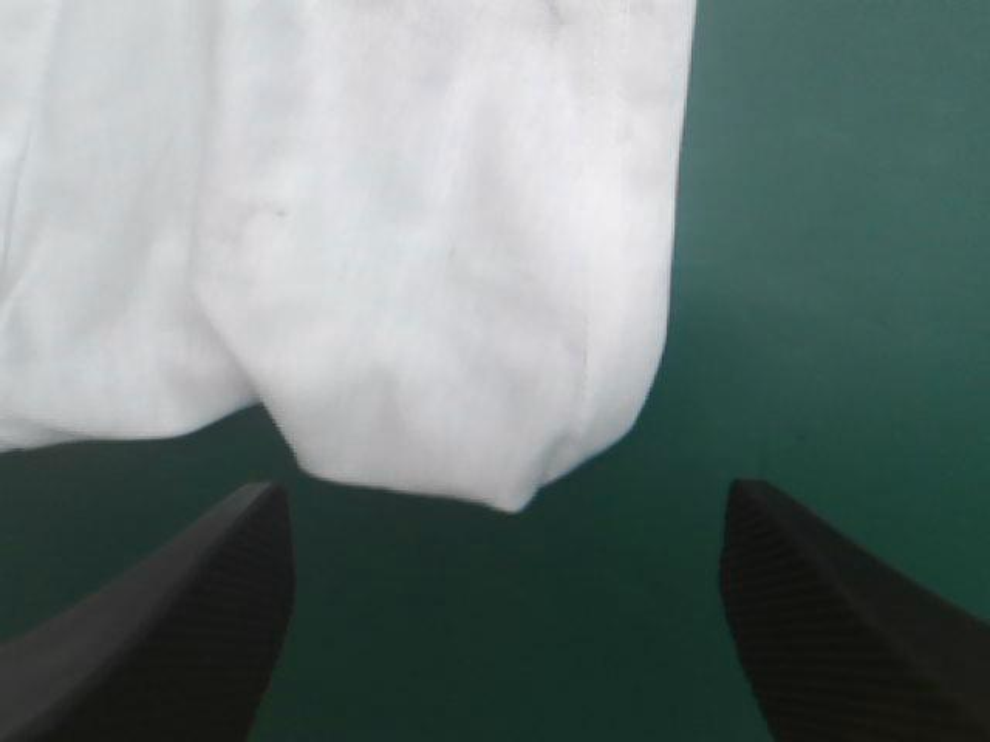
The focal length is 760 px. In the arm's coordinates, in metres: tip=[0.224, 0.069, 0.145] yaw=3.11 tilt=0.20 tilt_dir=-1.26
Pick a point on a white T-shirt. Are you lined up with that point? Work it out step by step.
White T-shirt: at (379, 220)
Going straight down, the gripper lands at: (515, 434)
Offset right in the image ≈ -0.032 m
Offset up in the image ≈ 0.049 m
Image right, in the arm's axes = (cos(yaw), sin(yaw)) = (cos(3.11), sin(3.11)) = (-1.000, 0.032)
Image up, in the arm's axes = (-sin(yaw), cos(yaw)) = (-0.032, -1.000)
Move = offset right · image right + offset up · image up = -0.032 · (-1.000, 0.032) + 0.049 · (-0.032, -1.000) = (0.030, -0.050) m
Target = tip + move = (0.224, 0.069) + (0.030, -0.050) = (0.254, 0.019) m
Distance to move = √(0.030² + (-0.050)²) = 0.058 m
Lined up (within 0.02 m)? 0.058 ≥ 0.02, so no
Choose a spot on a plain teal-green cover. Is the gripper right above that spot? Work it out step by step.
Plain teal-green cover: at (826, 370)
Going straight down, the gripper lands at: (515, 434)
Offset right in the image ≈ 0.072 m
Offset up in the image ≈ 0.016 m
Image right, in the arm's axes = (cos(yaw), sin(yaw)) = (cos(3.11), sin(3.11)) = (-1.000, 0.032)
Image up, in the arm's axes = (-sin(yaw), cos(yaw)) = (-0.032, -1.000)
Move = offset right · image right + offset up · image up = 0.072 · (-1.000, 0.032) + 0.016 · (-0.032, -1.000) = (-0.073, -0.014) m
Target = tip + move = (0.224, 0.069) + (-0.073, -0.014) = (0.151, 0.055) m
Distance to move = √((-0.073)² + (-0.014)²) = 0.074 m
Lined up (within 0.02 m)? 0.074 ≥ 0.02, so no
